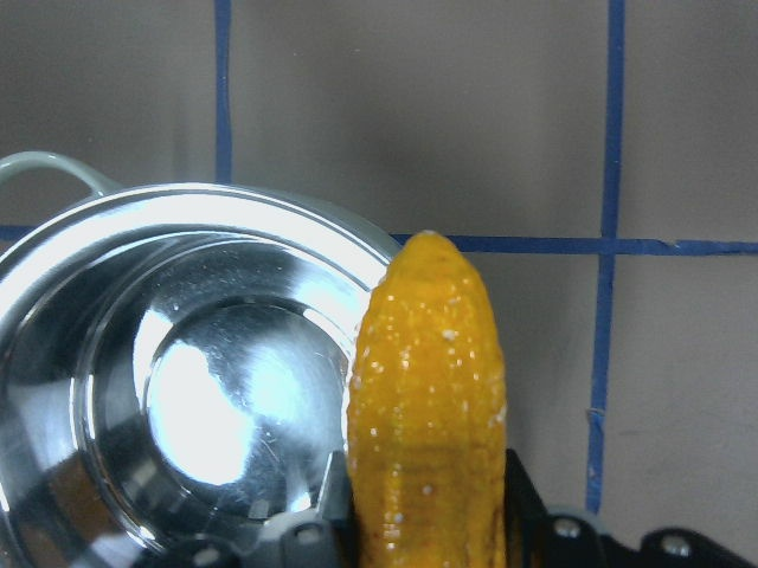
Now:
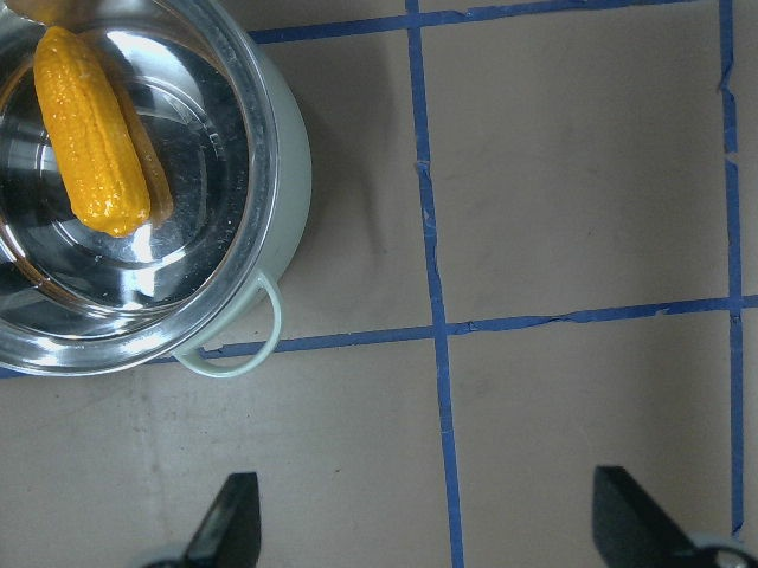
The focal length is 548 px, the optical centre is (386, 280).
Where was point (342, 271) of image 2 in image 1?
hidden
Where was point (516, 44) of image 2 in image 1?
[729, 288]
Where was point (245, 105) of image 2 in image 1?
hidden
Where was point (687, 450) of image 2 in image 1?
out of view
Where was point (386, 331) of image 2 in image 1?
out of view
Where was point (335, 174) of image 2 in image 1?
hidden
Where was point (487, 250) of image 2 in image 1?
[659, 521]
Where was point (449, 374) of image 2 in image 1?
out of view
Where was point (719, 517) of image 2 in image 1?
out of view
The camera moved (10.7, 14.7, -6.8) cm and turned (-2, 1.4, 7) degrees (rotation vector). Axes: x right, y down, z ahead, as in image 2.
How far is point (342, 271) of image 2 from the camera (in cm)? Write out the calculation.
In image 1: hidden, so can't triangulate
Depth: about 43.6 cm
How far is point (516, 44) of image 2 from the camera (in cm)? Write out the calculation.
In image 1: (729, 288)
Lens distortion: small
Corrected for the turn = (729, 288) rotated by (2, -1.4, -7) degrees = (708, 228)
Disparity in x = 708 - 516 = 192 px
Pixels from centre = 708 - 386 = 322 px
Depth = (focal length * move right - pixels from centre * move ahead) / disparity = (548 * 10.7 - 322 * (-6.8)) / 192 = (5863.6 - (-2189.6)) / 192 = 8053.2 / 192 = 41.9 cm
